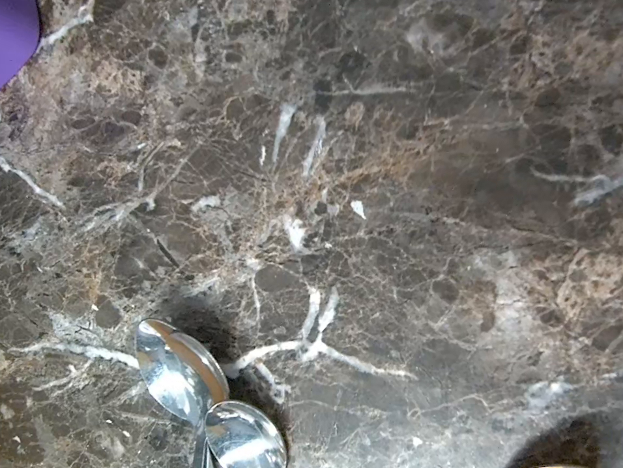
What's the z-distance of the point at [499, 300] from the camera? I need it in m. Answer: 0.163 meters
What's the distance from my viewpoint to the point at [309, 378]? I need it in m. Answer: 0.194 meters
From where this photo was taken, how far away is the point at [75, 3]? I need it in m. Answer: 0.241 meters
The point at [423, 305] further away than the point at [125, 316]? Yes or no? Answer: No
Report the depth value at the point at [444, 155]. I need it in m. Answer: 0.172 meters
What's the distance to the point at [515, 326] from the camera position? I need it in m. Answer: 0.161 meters
